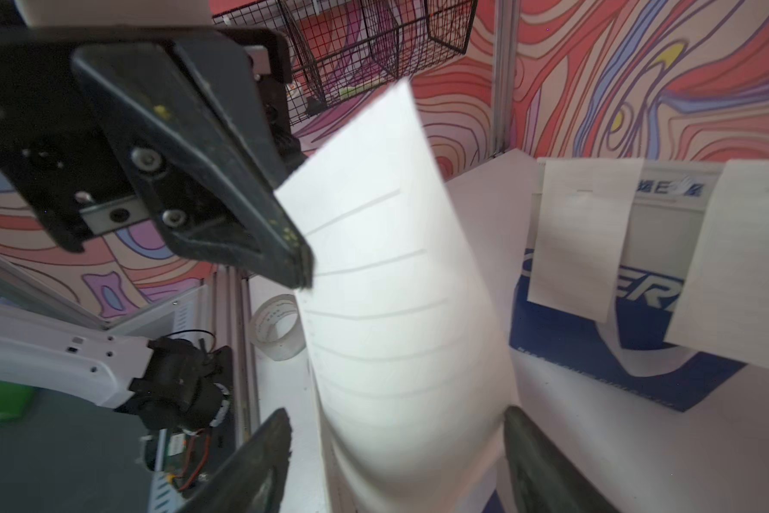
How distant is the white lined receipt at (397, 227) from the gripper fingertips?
6.4 centimeters
